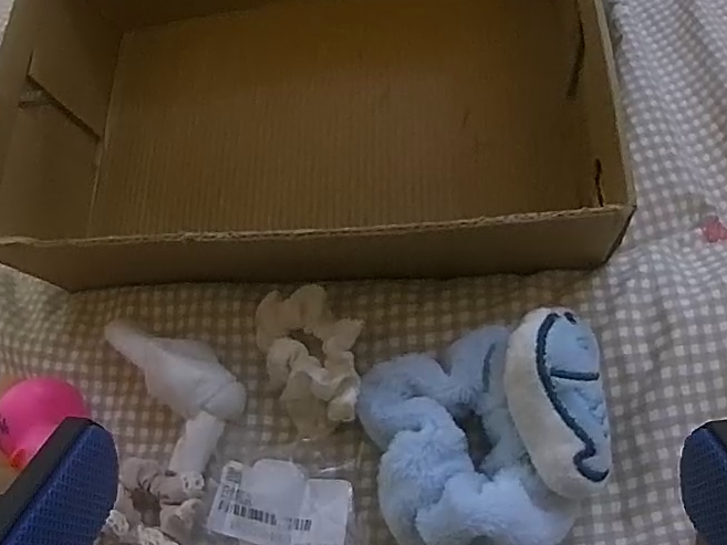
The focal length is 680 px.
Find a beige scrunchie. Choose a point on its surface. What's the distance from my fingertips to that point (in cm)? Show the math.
Where the fingertips would meet: at (409, 420), depth ≈ 12.9 cm
Beige scrunchie: at (312, 366), depth ≈ 26.2 cm
Ahead = object depth − fingertip depth = 26.2 − 12.9 = 13.3 cm
Right of the fingertips ≈ -3.7 cm
Down from the fingertips ≈ 1.6 cm
Distance = √(ahead² + right² + down²) = √(13.3² + (-3.7)² + 1.6²) = 13.9 cm
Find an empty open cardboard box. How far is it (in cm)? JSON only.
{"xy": [299, 132], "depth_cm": 36.6}
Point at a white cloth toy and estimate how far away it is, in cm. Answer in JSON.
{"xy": [188, 380], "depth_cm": 26.1}
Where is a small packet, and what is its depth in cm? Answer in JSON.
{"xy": [282, 507], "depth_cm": 24.3}
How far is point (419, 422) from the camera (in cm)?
23.2
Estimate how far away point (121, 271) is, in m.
0.29
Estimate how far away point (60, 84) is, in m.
0.34
